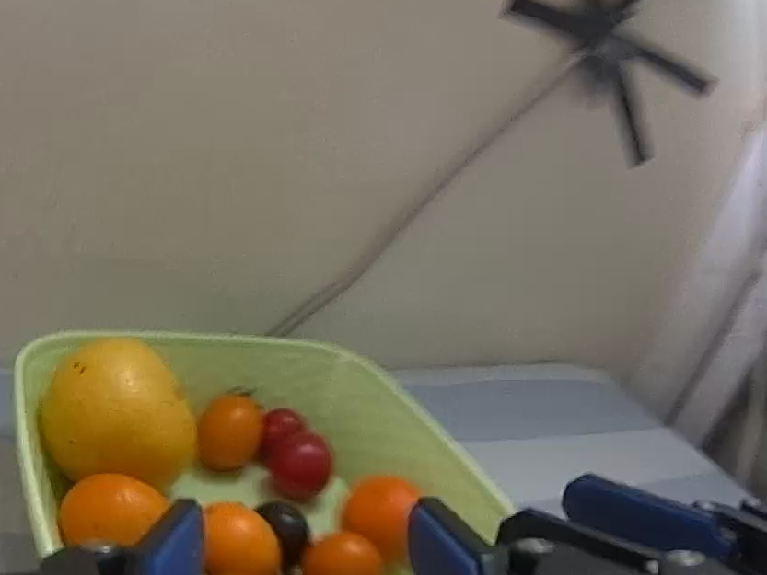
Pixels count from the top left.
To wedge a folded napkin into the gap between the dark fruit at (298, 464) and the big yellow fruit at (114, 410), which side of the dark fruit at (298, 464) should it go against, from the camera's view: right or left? Left
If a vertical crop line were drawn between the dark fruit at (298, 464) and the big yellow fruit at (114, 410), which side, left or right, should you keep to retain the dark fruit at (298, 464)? Right
